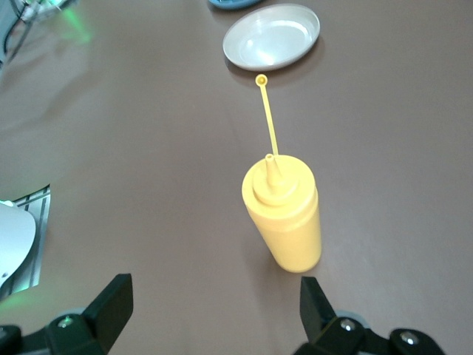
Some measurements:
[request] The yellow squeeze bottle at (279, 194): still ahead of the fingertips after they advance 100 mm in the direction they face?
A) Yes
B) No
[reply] B)
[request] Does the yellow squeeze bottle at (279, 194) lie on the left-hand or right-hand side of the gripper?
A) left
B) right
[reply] B)
